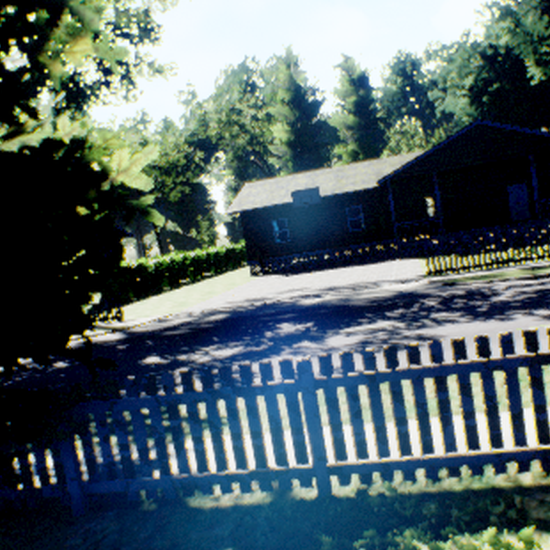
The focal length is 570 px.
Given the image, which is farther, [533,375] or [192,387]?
[192,387]

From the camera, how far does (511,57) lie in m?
44.2

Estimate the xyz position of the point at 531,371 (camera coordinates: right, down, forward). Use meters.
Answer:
(2.16, 0.81, 4.70)

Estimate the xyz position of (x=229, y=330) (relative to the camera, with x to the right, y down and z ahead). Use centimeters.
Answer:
(-126, 158, 1603)

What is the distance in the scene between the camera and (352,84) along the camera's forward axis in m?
72.2

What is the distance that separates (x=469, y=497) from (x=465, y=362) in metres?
1.11

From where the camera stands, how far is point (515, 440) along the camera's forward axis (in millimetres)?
4784

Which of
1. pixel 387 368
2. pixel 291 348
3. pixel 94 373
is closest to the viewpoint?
pixel 94 373

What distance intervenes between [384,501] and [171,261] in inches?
1546

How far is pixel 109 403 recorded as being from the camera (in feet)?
18.2

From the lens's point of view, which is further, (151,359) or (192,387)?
(151,359)

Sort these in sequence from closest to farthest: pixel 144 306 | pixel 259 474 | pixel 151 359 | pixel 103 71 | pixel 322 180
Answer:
1. pixel 259 474
2. pixel 151 359
3. pixel 103 71
4. pixel 144 306
5. pixel 322 180

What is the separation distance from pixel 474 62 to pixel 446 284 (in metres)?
38.5

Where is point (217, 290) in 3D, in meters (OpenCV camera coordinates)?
(-3.22, 0.86, 32.11)

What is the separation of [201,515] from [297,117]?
66.6m

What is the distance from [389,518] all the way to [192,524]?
1.76 metres

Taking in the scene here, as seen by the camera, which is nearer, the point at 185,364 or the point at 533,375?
the point at 533,375

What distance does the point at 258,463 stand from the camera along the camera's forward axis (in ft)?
17.5

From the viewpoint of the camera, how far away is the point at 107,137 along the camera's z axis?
232 inches

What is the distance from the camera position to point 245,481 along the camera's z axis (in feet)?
17.5

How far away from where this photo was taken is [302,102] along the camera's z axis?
228 ft

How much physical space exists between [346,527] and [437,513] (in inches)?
28.5

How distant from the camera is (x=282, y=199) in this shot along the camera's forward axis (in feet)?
121
